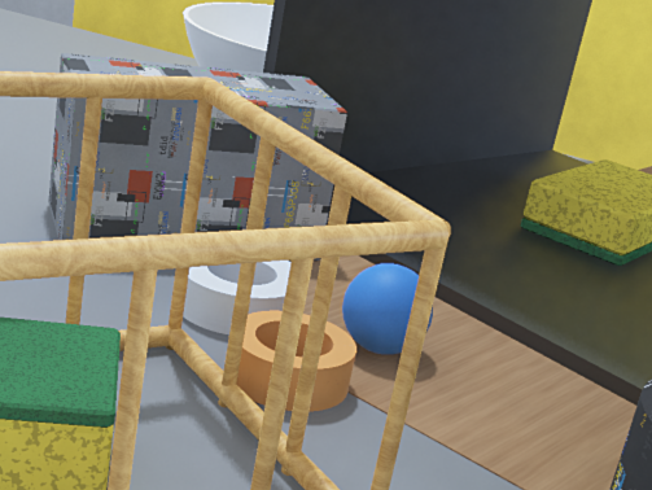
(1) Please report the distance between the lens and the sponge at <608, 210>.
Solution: 0.635 m
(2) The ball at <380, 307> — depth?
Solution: 0.474 m
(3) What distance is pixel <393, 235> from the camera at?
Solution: 0.306 m
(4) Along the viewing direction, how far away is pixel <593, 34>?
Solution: 1.144 m
